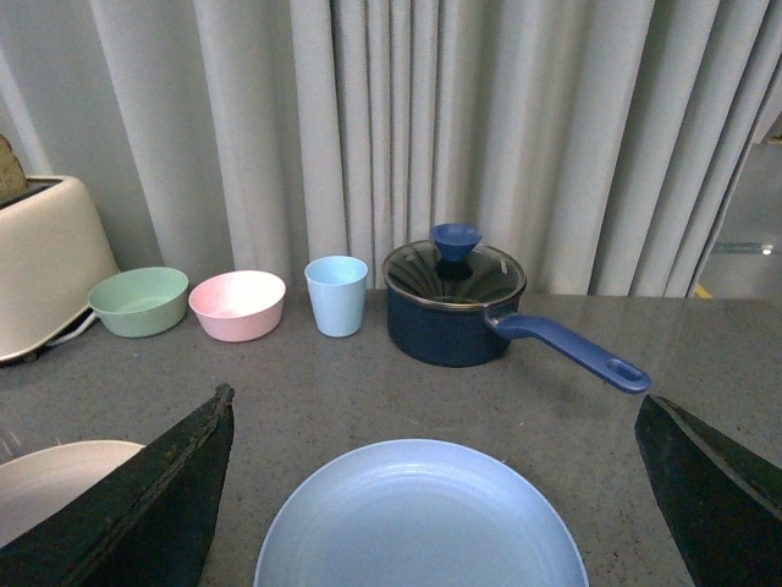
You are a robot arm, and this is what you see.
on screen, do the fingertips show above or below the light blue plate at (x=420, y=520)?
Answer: above
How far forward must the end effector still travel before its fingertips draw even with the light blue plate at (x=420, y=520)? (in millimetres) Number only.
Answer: 164
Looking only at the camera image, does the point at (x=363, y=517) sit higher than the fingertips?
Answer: no
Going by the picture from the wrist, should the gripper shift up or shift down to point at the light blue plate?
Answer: down
